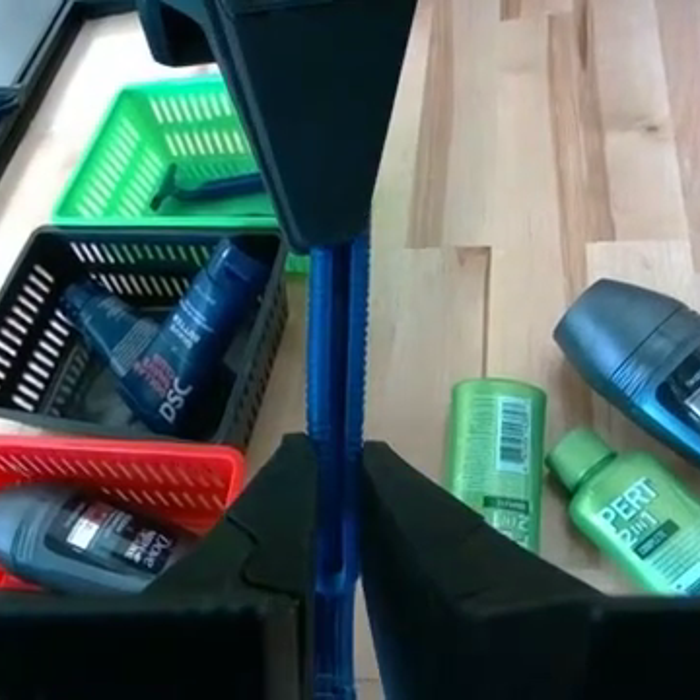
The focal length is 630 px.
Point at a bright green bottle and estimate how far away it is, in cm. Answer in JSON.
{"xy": [679, 551], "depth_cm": 20.6}
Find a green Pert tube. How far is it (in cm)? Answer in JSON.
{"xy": [496, 419], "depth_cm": 24.6}
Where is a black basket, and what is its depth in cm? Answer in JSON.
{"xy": [30, 380], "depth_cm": 34.4}
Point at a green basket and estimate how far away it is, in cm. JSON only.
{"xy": [174, 119], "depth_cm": 39.8}
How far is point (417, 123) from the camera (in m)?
0.38
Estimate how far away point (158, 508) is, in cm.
29.0
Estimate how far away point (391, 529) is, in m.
0.08
